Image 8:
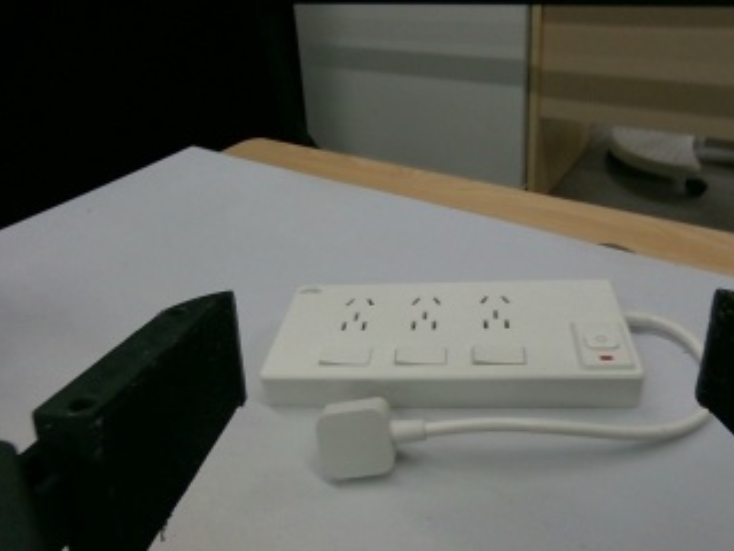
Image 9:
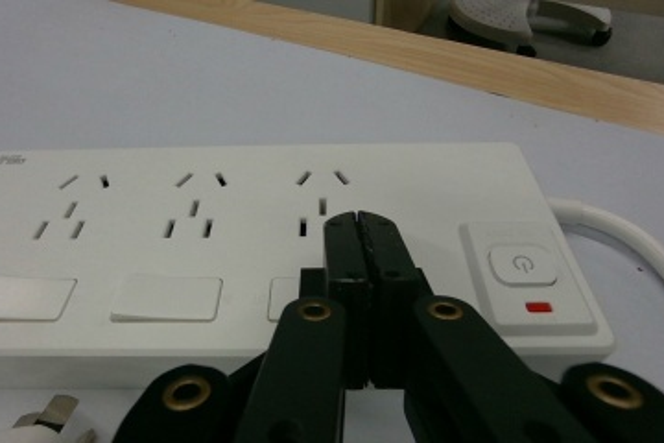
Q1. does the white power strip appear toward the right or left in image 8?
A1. Right

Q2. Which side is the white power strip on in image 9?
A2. Left

